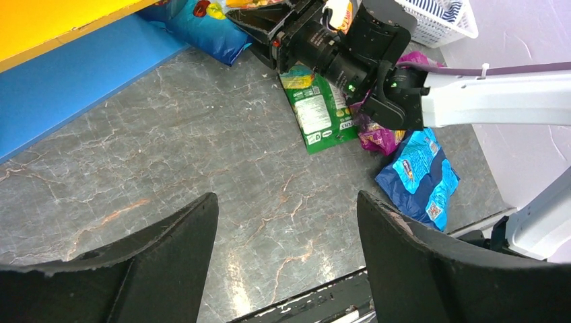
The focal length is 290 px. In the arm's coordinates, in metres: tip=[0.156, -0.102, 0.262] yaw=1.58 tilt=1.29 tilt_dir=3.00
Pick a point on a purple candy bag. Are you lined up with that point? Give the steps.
Purple candy bag: pixel (381, 139)
Spot straight below the gripper: (194, 245)
Gap right in the image ≈ 0.296 m
Gap up in the image ≈ 0.188 m
Image right, in the arm's axes = (cos(yaw), sin(yaw)) = (cos(1.58), sin(1.58)) = (-0.009, 1.000)
Image up, in the arm's axes = (-sin(yaw), cos(yaw)) = (-1.000, -0.009)
Move = gap right · image right + gap up · image up = 0.296 · (-0.009, 1.000) + 0.188 · (-1.000, -0.009) = (-0.191, 0.294) m
New position = tip + move = (0.156, -0.102) + (-0.191, 0.294) = (-0.035, 0.192) m
Distance to move = √((-0.191)² + 0.294²) = 0.351 m
Lined up (within 0.02 m)? 0.351 ≥ 0.02, so no
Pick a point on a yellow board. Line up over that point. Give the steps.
Yellow board: pixel (42, 23)
Spot straight below the gripper: (194, 245)
Gap right in the image ≈ -0.159 m
Gap up in the image ≈ 0.150 m
Image right, in the arm's axes = (cos(yaw), sin(yaw)) = (cos(1.58), sin(1.58)) = (-0.009, 1.000)
Image up, in the arm's axes = (-sin(yaw), cos(yaw)) = (-1.000, -0.009)
Move = gap right · image right + gap up · image up = -0.159 · (-0.009, 1.000) + 0.150 · (-1.000, -0.009) = (-0.149, -0.160) m
New position = tip + move = (0.156, -0.102) + (-0.149, -0.160) = (0.007, -0.262) m
Distance to move = √((-0.149)² + (-0.160)²) = 0.219 m
Lined up to begin with (within 0.02 m)? 0.219 ≥ 0.02, so no
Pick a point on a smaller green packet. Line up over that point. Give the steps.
Smaller green packet: pixel (328, 128)
Spot straight below the gripper: (194, 245)
Gap right in the image ≈ 0.204 m
Gap up in the image ≈ 0.204 m
Image right, in the arm's axes = (cos(yaw), sin(yaw)) = (cos(1.58), sin(1.58)) = (-0.009, 1.000)
Image up, in the arm's axes = (-sin(yaw), cos(yaw)) = (-1.000, -0.009)
Move = gap right · image right + gap up · image up = 0.204 · (-0.009, 1.000) + 0.204 · (-1.000, -0.009) = (-0.206, 0.202) m
New position = tip + move = (0.156, -0.102) + (-0.206, 0.202) = (-0.050, 0.100) m
Distance to move = √((-0.206)² + 0.202²) = 0.289 m
Lined up to begin with (within 0.02 m)? 0.289 ≥ 0.02, so no
